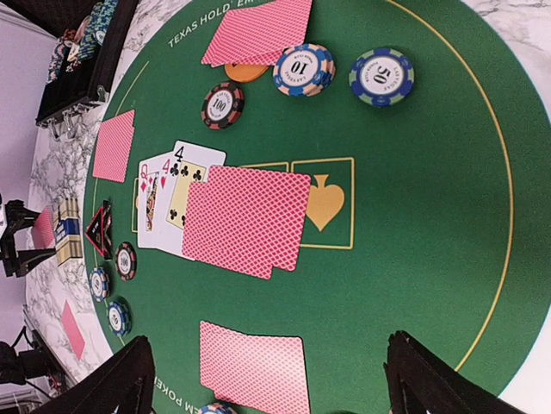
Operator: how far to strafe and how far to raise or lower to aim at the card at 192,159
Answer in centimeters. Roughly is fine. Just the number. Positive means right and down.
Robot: [-7, -1]
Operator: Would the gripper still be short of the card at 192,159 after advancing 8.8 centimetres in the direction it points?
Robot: yes
